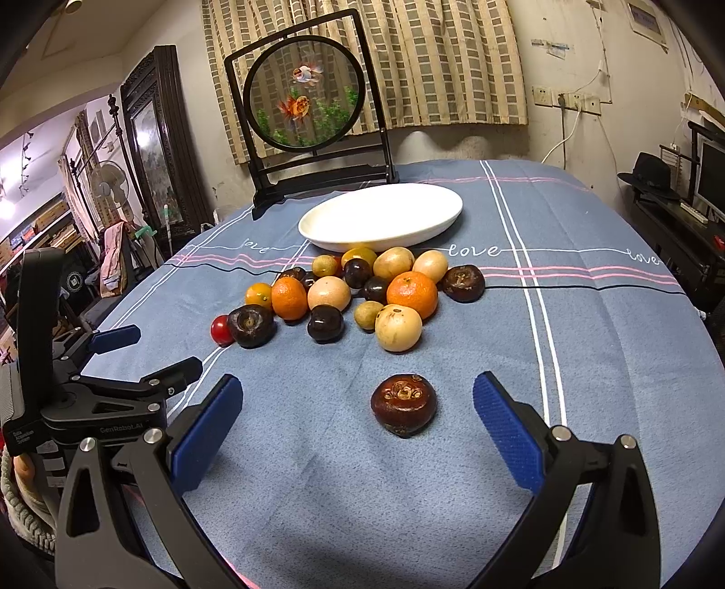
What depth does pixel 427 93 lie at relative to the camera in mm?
859

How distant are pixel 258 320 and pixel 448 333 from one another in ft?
0.599

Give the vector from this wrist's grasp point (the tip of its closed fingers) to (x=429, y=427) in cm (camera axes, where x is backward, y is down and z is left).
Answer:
(-3.4, 4.9, -4.5)

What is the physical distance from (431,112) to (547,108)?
52.9cm

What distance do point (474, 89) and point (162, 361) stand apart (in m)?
1.155

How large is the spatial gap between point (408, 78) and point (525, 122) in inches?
19.70

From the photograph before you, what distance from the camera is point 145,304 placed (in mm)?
405

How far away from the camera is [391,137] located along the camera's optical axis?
3.619 feet

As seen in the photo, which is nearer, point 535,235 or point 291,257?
point 535,235

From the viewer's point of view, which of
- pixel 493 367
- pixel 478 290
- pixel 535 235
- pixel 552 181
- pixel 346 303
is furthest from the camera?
pixel 552 181

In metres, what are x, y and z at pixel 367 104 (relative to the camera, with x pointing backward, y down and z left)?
(-0.920, -0.762, -0.034)

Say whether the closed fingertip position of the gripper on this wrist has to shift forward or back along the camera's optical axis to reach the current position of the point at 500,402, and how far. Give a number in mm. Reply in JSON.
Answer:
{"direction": "back", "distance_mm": 45}

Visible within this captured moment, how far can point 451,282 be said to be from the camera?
260 mm

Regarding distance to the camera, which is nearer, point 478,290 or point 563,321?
point 563,321

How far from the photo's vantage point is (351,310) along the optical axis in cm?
28.5

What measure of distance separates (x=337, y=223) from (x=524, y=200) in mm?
328

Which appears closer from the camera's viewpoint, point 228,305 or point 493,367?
point 493,367

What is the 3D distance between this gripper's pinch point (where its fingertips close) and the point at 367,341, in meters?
0.114

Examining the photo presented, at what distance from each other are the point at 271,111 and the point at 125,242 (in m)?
1.779

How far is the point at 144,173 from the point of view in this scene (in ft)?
4.527

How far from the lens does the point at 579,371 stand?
0.155 meters

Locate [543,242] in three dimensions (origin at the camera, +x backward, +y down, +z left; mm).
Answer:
(-291, -68, -232)

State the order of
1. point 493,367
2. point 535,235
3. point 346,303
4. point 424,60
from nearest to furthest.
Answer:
1. point 493,367
2. point 346,303
3. point 535,235
4. point 424,60

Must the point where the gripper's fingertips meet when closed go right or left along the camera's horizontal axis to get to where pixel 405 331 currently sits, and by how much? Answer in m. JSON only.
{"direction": "right", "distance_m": 0.034}

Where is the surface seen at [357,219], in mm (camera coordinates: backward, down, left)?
(-472, -133, 2)

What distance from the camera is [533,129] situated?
2.793 feet

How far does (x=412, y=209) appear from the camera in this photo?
456mm
